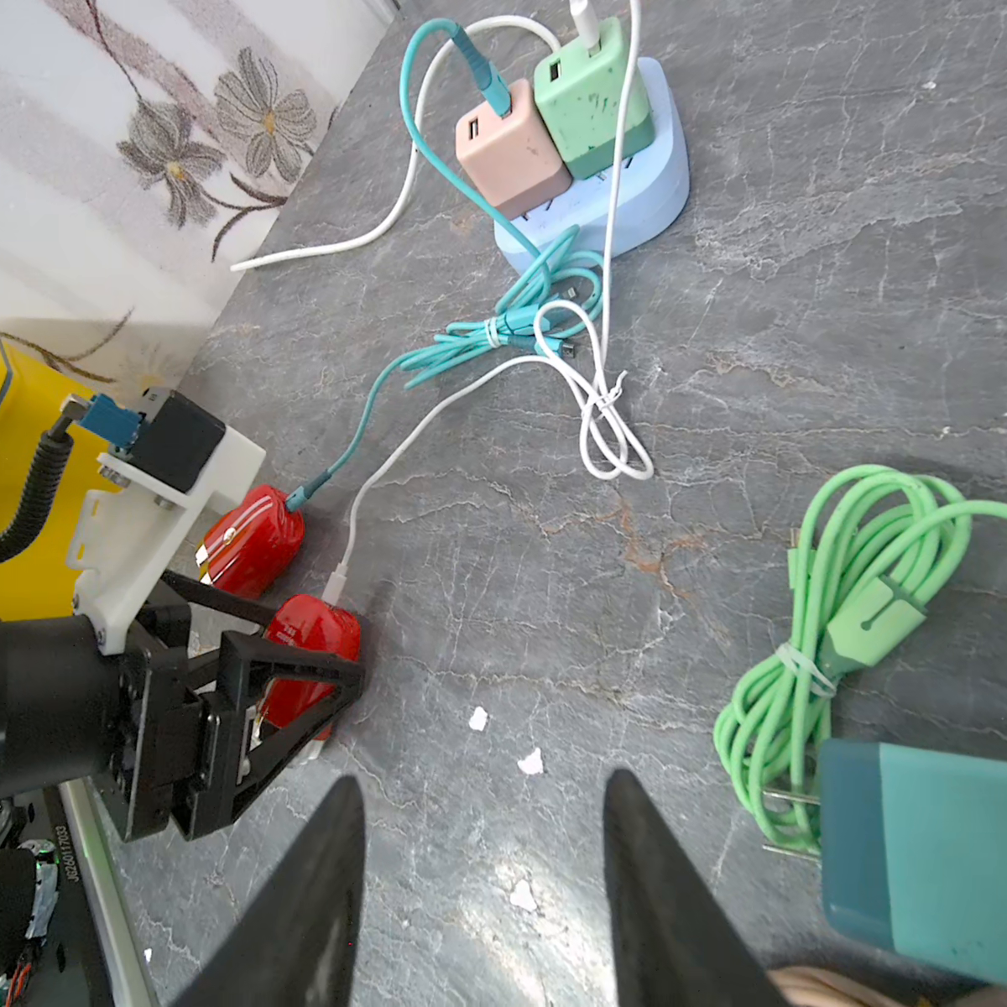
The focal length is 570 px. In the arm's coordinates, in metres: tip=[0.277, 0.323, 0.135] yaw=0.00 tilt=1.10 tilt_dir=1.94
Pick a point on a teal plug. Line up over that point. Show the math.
Teal plug: pixel (950, 862)
Spot straight below the gripper: (690, 826)
Gap right in the picture ≈ 0.064 m
Gap up in the picture ≈ -0.007 m
Picture right, in the arm's axes = (cos(yaw), sin(yaw)) = (cos(0.00), sin(0.00)) = (1.000, 0.000)
Picture up, in the arm's axes = (-sin(yaw), cos(yaw)) = (0.000, 1.000)
Move = gap right × picture right + gap up × picture up = 0.064 × (1.000, 0.000) + (-0.007) × (0.000, 1.000) = (0.064, -0.007) m
Target = tip + move = (0.277, 0.323) + (0.064, -0.007) = (0.341, 0.316) m
Distance to move = √(0.064² + (-0.007)²) = 0.064 m
Lined up already (within 0.02 m)? 0.064 ≥ 0.02, so no
